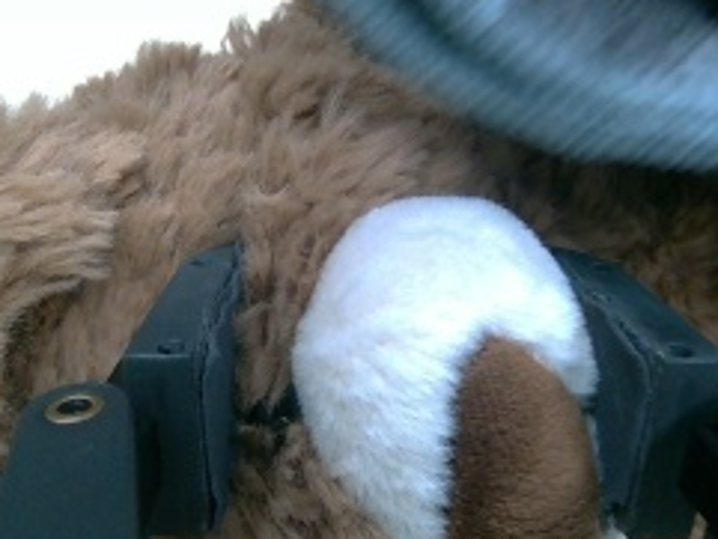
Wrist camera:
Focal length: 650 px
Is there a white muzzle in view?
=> Yep.
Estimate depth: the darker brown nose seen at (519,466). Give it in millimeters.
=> Around 69mm.
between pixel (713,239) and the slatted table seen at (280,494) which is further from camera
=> I can't see the slatted table here.
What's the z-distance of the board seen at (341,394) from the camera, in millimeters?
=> I don't see any board in this image.
